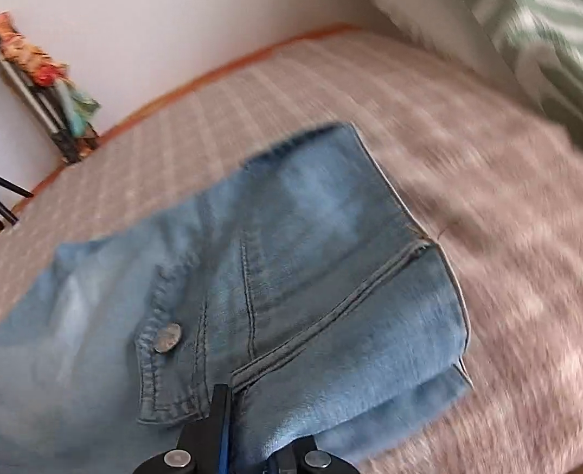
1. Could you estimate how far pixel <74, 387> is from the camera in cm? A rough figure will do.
18 centimetres.
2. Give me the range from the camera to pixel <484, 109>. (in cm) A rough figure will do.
28 centimetres.
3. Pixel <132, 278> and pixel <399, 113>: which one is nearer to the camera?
Pixel <132, 278>.
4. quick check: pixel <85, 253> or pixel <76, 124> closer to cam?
Pixel <85, 253>.
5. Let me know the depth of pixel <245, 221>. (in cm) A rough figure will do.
20 centimetres.
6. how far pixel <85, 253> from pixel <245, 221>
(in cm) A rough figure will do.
16 centimetres.
